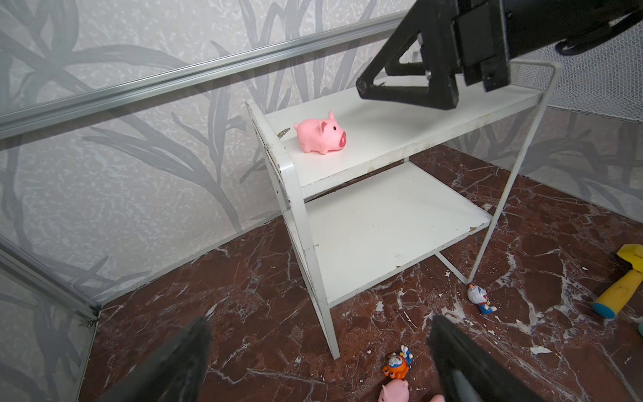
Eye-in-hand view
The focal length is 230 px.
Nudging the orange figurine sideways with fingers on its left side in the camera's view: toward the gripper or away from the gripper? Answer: Away from the gripper.
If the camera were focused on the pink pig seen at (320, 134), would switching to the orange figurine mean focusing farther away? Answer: Yes.
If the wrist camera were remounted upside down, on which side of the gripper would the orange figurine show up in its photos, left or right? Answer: Left.
